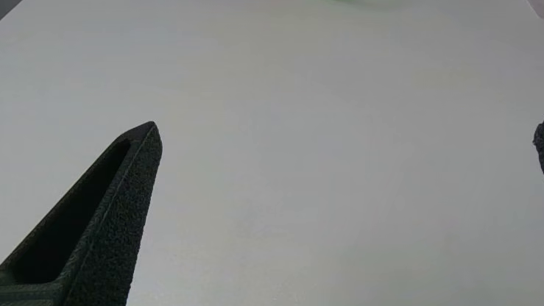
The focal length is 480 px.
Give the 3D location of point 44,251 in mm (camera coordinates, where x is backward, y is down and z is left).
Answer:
(-85, 17, 39)

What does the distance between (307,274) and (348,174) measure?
7.6 centimetres

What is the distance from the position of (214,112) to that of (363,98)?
0.11 metres

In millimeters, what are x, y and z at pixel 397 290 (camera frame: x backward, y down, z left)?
(-234, 69, -64)

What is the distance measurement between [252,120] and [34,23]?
22.1 cm

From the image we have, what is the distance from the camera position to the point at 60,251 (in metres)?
0.09

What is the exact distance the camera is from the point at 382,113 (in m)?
0.33

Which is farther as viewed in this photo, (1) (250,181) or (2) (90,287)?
(1) (250,181)

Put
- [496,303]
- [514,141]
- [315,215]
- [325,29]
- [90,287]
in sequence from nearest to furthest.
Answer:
1. [90,287]
2. [496,303]
3. [315,215]
4. [514,141]
5. [325,29]

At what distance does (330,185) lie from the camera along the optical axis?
285 millimetres

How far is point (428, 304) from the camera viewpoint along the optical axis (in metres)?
0.23

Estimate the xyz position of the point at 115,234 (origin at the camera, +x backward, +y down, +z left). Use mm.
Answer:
(-95, 16, 30)

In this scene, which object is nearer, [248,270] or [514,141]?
[248,270]

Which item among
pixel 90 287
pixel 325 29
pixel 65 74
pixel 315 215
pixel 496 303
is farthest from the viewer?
pixel 325 29

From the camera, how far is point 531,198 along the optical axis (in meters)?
0.28

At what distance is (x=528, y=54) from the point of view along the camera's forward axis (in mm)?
387

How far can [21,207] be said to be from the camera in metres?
0.28

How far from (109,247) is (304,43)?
33.0 centimetres

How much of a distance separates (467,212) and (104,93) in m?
0.26

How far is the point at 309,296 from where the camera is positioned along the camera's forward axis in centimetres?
23.3

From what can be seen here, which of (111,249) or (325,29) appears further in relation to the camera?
(325,29)

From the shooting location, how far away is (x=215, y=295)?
0.24 m

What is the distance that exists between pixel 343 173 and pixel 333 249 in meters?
0.06
